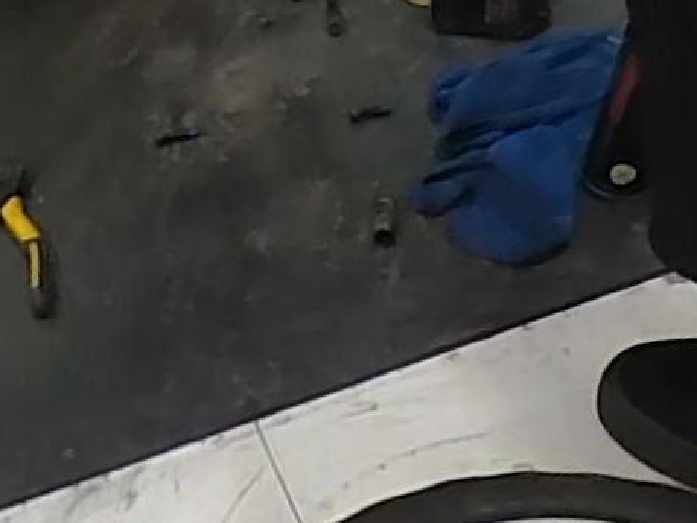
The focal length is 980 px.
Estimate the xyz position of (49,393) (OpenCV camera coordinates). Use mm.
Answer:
(-206, 90, 685)

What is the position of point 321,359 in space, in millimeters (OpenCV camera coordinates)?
(-19, 69, 697)

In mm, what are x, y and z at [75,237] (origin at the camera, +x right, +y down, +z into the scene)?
(-219, -19, 791)

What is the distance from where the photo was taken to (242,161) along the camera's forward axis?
2.801ft

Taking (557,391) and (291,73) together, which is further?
(291,73)

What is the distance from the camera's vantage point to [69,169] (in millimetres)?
873

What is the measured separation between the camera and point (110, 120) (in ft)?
3.017

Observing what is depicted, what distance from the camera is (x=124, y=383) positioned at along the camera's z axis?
2.264 ft

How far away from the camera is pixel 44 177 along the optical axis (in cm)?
86.0

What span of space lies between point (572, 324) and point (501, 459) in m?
0.129

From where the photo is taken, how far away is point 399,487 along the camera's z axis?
0.632 m

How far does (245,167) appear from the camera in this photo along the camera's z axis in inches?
33.43

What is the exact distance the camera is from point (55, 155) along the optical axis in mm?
885

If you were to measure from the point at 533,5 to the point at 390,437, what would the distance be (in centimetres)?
52.1

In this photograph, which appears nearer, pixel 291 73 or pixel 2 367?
pixel 2 367

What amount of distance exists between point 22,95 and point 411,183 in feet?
1.301

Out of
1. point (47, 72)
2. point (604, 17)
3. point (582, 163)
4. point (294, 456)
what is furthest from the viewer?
point (604, 17)

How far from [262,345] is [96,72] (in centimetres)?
40.7

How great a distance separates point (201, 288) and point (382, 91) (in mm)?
294

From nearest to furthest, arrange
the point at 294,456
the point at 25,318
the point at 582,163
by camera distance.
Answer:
the point at 294,456 → the point at 25,318 → the point at 582,163

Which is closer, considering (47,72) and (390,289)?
(390,289)

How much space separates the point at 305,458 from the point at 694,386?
0.817ft

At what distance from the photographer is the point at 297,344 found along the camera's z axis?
2.326ft
